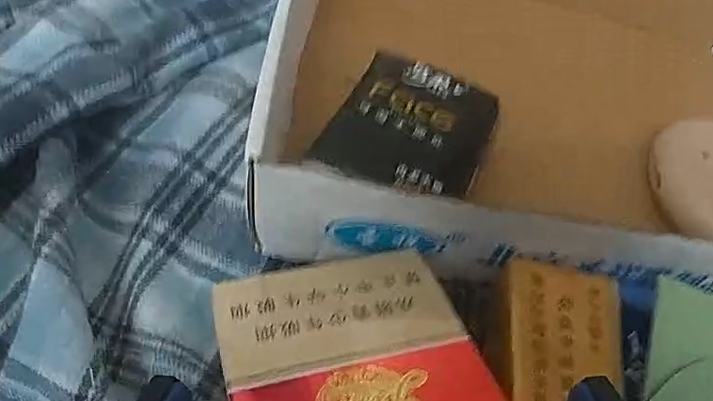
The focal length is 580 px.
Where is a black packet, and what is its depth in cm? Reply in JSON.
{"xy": [409, 130], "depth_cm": 17.4}
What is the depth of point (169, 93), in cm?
19.9
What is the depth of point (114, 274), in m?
0.15
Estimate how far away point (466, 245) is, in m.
0.15
